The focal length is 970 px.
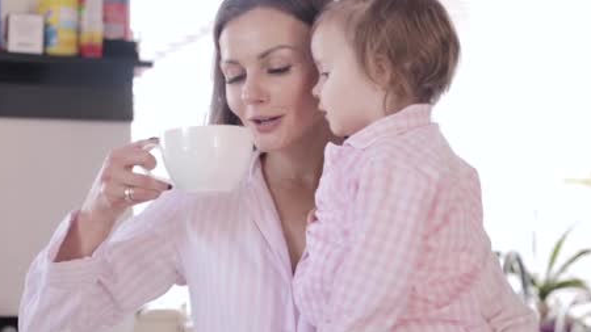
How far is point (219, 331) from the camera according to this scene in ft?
4.65

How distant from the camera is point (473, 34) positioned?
472 centimetres

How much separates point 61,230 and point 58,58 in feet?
4.20

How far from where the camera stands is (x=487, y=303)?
1.32 m

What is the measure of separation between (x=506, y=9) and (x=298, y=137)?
12.4 feet

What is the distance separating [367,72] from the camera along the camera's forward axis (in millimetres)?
1266

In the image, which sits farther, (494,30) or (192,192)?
(494,30)

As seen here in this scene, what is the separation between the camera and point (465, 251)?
1249 millimetres

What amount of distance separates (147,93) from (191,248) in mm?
3170

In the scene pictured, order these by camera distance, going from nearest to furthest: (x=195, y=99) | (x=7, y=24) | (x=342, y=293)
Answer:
1. (x=342, y=293)
2. (x=7, y=24)
3. (x=195, y=99)

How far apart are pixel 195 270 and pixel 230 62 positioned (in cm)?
32

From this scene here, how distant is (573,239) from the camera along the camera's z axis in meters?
4.84

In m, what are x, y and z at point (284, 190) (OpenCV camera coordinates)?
(-0.02, 0.04, 1.57)

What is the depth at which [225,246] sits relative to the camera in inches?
56.7

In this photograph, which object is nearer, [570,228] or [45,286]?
[45,286]

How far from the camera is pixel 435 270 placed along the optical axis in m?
1.22

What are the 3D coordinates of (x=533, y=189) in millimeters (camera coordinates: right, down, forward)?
(1197, 119, 4826)

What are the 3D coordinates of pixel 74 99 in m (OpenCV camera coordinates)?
(-0.60, -0.18, 2.64)

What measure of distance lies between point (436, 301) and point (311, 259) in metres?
0.17

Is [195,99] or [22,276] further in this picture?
[195,99]

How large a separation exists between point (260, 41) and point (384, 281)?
464 mm

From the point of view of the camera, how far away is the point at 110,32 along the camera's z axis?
8.72ft

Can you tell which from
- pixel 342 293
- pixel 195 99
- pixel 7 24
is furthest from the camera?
pixel 195 99
